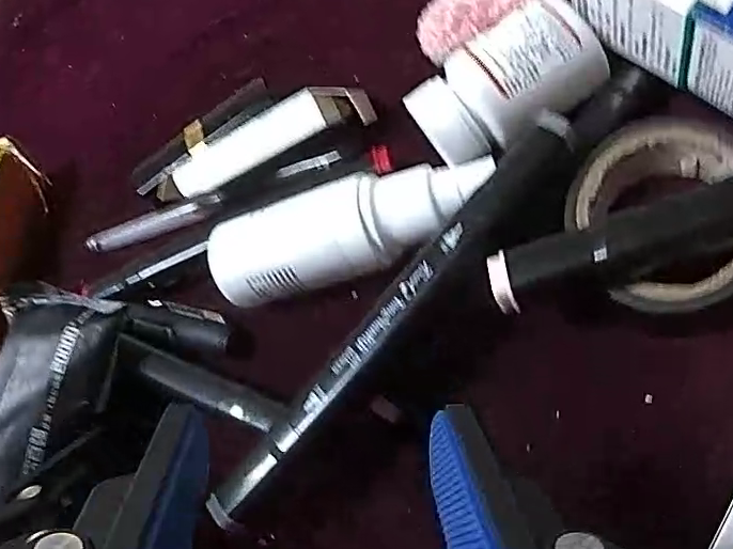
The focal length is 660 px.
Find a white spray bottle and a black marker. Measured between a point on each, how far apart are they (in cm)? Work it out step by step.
White spray bottle: pixel (338, 230), depth: about 18.4 cm
Black marker: pixel (412, 283), depth: about 16.6 cm
Offset across the image: about 2.3 cm
Depth offset = 18.4 - 16.6 = 1.8 cm
Distance = sqrt(offset across the image^2 + depth offset^2) = sqrt(2.3^2 + 1.8^2) = 2.9 cm
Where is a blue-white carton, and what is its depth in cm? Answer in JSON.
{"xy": [712, 16], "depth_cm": 12.8}
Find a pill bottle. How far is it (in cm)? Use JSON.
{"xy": [519, 69], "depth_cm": 16.8}
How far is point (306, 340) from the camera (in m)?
0.206
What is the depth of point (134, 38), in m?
0.382
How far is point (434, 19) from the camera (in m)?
0.194
